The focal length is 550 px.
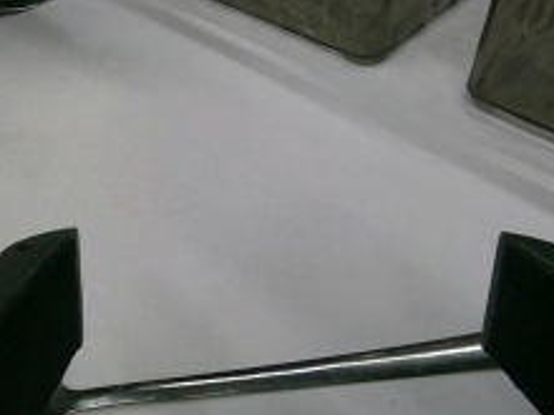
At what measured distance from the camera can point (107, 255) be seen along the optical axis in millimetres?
170

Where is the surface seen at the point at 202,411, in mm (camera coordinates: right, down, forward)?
(-19, 51, 136)

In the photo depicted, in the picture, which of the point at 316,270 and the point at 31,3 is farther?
the point at 31,3

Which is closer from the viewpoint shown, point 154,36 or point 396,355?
point 396,355

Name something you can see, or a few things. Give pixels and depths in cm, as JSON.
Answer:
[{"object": "spoon", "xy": [263, 378], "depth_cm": 14.1}, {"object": "white table", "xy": [200, 169], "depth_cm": 19.4}]

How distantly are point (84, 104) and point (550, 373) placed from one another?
19.8cm

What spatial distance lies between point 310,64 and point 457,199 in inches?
3.57

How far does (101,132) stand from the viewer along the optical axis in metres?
0.212

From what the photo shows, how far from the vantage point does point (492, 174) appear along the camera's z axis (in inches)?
7.36

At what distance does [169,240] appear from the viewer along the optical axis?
0.173 metres

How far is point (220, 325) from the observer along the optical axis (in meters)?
0.152

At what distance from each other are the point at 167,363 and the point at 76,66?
0.158 m

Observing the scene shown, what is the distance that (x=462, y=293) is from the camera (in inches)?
6.16

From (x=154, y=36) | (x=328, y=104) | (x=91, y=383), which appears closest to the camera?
(x=91, y=383)

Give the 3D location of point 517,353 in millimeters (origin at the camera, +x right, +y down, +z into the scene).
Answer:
(38, 23, 90)

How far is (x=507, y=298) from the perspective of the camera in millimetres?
93

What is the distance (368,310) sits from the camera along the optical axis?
153 millimetres
